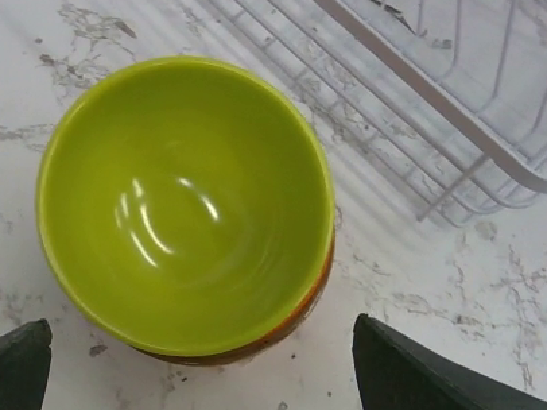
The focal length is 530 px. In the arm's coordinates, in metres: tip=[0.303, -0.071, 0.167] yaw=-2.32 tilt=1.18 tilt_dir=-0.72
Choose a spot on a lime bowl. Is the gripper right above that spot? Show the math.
Lime bowl: pixel (185, 202)
Where the gripper would land: (211, 354)
Offset right in the image ~ -0.012 m
Offset up in the image ~ 0.068 m
Image right, in the arm's axes = (cos(yaw), sin(yaw)) = (cos(-2.32), sin(-2.32)) = (-0.681, -0.732)
Image up, in the arm's axes = (-sin(yaw), cos(yaw)) = (0.732, -0.681)
Move = offset right * image right + offset up * image up = -0.012 * (-0.681, -0.732) + 0.068 * (0.732, -0.681) = (0.058, -0.038) m
Goal = tip + move = (0.303, -0.071) + (0.058, -0.038) = (0.361, -0.109) m
Length of the move = sqrt(0.058**2 + (-0.038)**2) = 0.069 m
Lined up (within 0.02 m)? 0.069 >= 0.02, so no
